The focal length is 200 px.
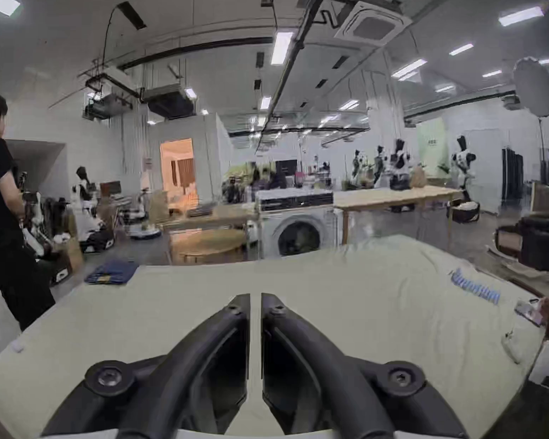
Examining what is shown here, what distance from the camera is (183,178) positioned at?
234.33 inches

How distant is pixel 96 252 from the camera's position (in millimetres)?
2555

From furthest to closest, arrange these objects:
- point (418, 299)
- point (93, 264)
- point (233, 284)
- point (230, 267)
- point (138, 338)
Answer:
1. point (93, 264)
2. point (230, 267)
3. point (233, 284)
4. point (418, 299)
5. point (138, 338)

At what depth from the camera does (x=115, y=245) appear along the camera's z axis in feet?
9.668

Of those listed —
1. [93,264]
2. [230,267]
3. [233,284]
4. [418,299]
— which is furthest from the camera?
[93,264]

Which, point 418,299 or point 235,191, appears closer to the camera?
point 418,299

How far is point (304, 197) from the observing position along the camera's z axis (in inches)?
58.54

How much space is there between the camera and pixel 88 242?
242.0 cm

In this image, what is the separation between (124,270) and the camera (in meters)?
0.863

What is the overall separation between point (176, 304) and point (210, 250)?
3.174 feet

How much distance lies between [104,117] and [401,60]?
1033.0cm

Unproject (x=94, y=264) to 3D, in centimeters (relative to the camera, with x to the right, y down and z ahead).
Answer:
(-259.3, 72.6, 211.9)

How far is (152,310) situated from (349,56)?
8.586m

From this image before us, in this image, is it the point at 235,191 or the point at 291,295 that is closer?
the point at 291,295

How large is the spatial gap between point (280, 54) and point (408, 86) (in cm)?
532.7

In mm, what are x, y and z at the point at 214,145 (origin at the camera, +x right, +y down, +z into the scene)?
(-1852, -2329, 5843)

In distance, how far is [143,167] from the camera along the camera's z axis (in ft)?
16.561

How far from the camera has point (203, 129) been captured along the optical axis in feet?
18.481

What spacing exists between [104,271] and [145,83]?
244.92 inches

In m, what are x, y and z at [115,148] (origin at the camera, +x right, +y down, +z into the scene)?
(-4.636, -2.047, 4.404)

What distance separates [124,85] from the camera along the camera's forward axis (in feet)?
9.423

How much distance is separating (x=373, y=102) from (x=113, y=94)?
7767 millimetres

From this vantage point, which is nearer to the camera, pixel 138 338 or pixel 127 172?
pixel 138 338
